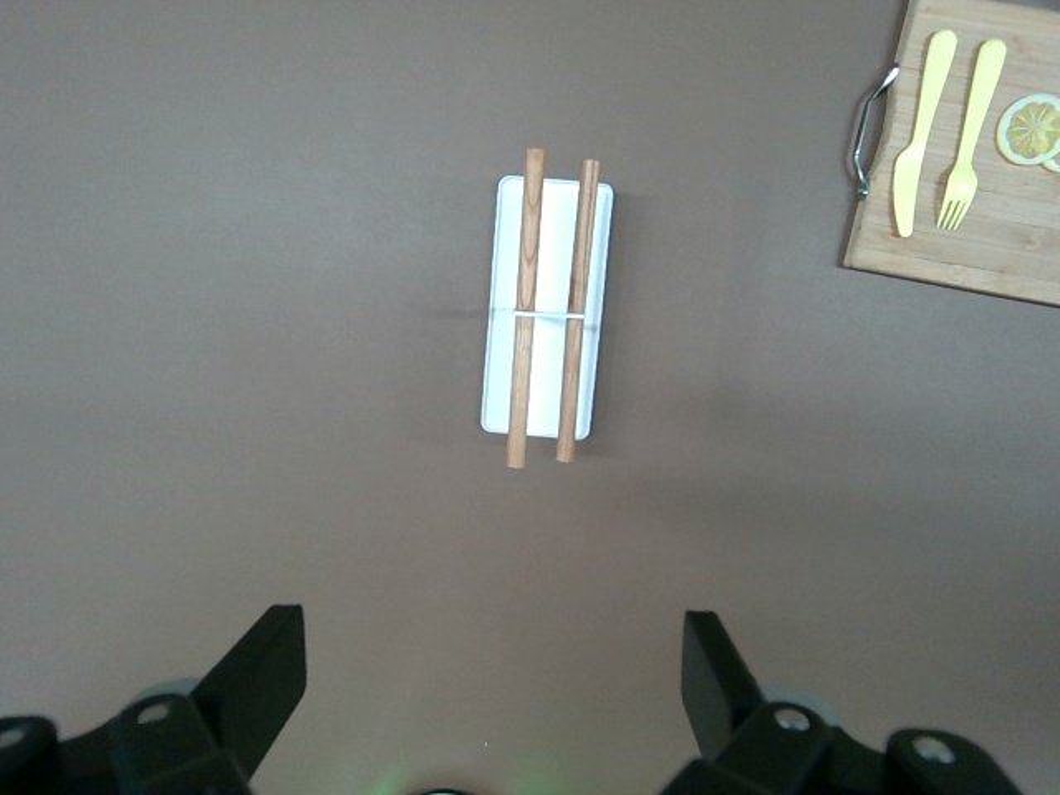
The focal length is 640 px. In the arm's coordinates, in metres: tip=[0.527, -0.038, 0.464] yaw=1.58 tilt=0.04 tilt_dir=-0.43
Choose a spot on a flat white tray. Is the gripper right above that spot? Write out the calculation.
Flat white tray: pixel (547, 307)
Where the gripper would land: (532, 416)
Offset right in the picture ≈ 0.015 m
Offset up in the picture ≈ 0.095 m
Picture right, in the arm's axes = (cos(yaw), sin(yaw)) = (cos(1.58), sin(1.58)) = (-0.009, 1.000)
Picture up, in the arm's axes = (-sin(yaw), cos(yaw)) = (-1.000, -0.009)
Move = offset right · picture right + offset up · picture up = 0.015 · (-0.009, 1.000) + 0.095 · (-1.000, -0.009) = (-0.095, 0.014) m
Target = tip + move = (0.527, -0.038) + (-0.095, 0.014) = (0.432, -0.024) m
Distance to move = √((-0.095)² + 0.014²) = 0.096 m
Lined up (within 0.02 m)? 0.096 ≥ 0.02, so no
